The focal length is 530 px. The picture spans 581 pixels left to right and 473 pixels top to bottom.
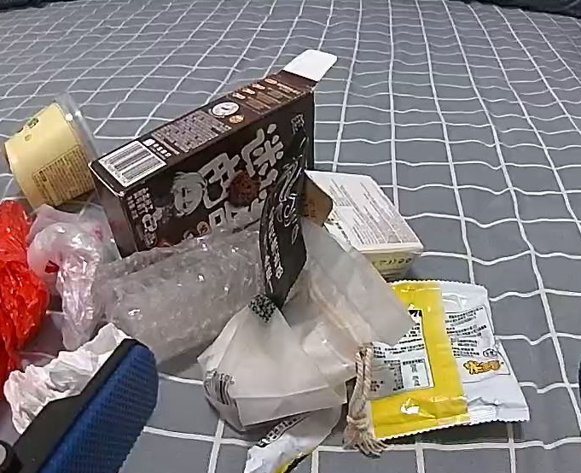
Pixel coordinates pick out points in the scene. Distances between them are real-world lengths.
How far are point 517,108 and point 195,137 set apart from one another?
0.378 meters

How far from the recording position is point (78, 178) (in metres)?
0.386

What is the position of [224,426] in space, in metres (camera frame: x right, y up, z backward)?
(-0.036, -0.097, -0.256)

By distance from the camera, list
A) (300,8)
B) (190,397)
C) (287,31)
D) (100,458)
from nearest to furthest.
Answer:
(100,458)
(190,397)
(287,31)
(300,8)

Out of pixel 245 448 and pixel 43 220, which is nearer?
pixel 245 448

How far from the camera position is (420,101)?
0.543 m

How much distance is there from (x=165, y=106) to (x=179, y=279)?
1.040 feet

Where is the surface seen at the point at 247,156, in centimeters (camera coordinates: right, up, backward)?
(-2.8, 5.1, -33.4)

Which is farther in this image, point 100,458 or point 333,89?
point 333,89

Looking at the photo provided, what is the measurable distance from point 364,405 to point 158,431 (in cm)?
10.9

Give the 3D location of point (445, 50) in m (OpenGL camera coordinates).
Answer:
(0.210, 0.257, -0.672)

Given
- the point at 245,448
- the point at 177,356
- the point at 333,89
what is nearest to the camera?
the point at 245,448

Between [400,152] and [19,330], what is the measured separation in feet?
1.101

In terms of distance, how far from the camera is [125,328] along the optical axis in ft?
0.882

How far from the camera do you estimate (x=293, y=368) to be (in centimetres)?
23.2

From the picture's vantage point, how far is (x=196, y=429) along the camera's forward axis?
254 mm

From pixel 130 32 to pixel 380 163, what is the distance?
1.792 ft

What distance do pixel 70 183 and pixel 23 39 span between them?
0.596 m

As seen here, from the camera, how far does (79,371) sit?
0.808 feet

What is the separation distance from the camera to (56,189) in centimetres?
38.0

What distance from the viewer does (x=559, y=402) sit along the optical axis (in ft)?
0.831

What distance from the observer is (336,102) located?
21.32 inches

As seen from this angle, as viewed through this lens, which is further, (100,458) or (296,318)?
(296,318)
